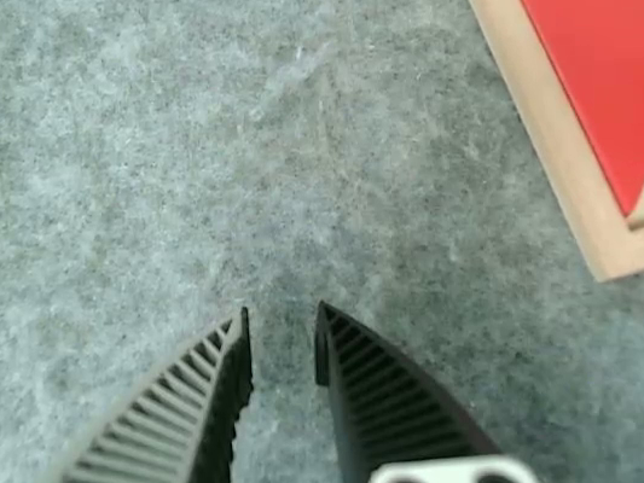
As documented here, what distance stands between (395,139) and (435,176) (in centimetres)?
1.4

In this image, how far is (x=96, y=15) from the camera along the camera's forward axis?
0.15 m

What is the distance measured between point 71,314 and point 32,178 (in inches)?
1.50

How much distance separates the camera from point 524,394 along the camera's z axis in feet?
0.45

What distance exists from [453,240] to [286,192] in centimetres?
4.4

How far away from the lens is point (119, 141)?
14.4 centimetres

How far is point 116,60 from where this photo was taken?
14.8cm

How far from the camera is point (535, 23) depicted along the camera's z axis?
5.74 inches

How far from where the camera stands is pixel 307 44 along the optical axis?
0.15 m

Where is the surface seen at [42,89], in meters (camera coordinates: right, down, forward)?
(-0.076, -0.041, 0.146)

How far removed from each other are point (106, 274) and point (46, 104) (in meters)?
0.05

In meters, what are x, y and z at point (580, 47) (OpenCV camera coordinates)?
(0.067, -0.050, 0.146)

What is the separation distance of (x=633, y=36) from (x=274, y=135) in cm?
9.6

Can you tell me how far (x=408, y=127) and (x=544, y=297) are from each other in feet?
0.18

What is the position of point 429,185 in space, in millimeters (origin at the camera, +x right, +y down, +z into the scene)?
(28, -14, 143)

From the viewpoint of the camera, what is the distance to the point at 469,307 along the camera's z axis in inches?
5.46

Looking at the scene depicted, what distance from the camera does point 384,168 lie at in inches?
5.64

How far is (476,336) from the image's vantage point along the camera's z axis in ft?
0.45
